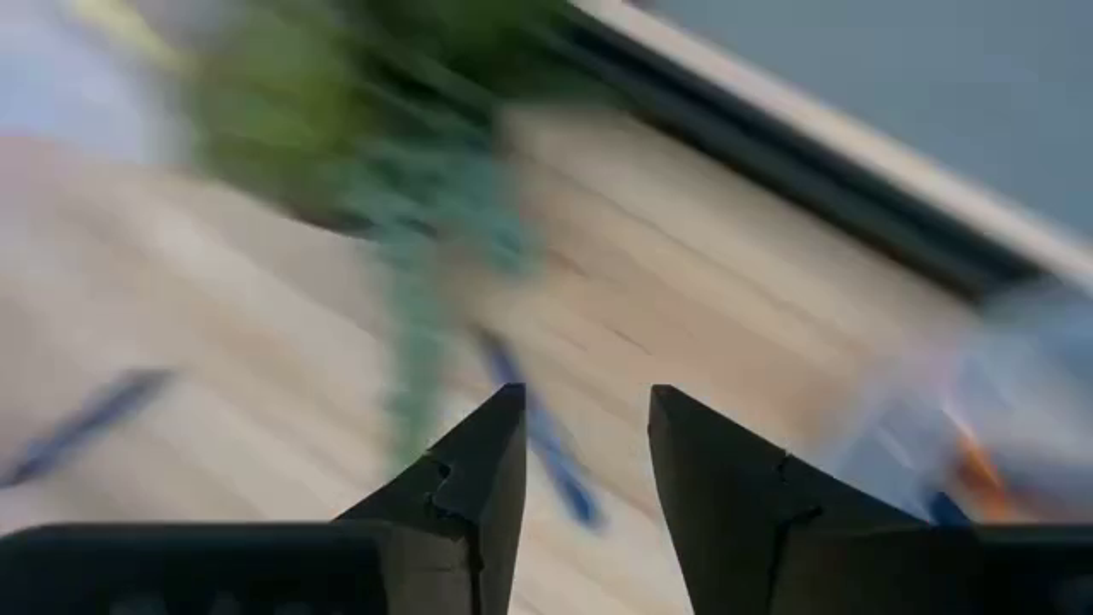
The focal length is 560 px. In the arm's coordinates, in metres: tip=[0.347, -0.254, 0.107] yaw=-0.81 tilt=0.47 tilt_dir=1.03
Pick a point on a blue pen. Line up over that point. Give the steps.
Blue pen: at (543, 436)
Spot straight below the gripper: (606, 383)
Error right in the image ~ -0.024 m
Error up in the image ~ -0.021 m
Image right, in the arm's axes = (cos(yaw), sin(yaw)) = (cos(-0.81), sin(-0.81)) = (0.689, -0.724)
Image up, in the arm's axes = (-sin(yaw), cos(yaw)) = (0.724, 0.689)
Move = error right * image right + error up * image up = -0.024 * (0.689, -0.724) + (-0.021) * (0.724, 0.689) = (-0.032, 0.003) m
Target = tip + move = (0.347, -0.254) + (-0.032, 0.003) = (0.315, -0.251) m
Distance to move = sqrt((-0.032)**2 + 0.003**2) = 0.032 m
Lined up before the move (within 0.02 m)? 0.032 >= 0.02, so no
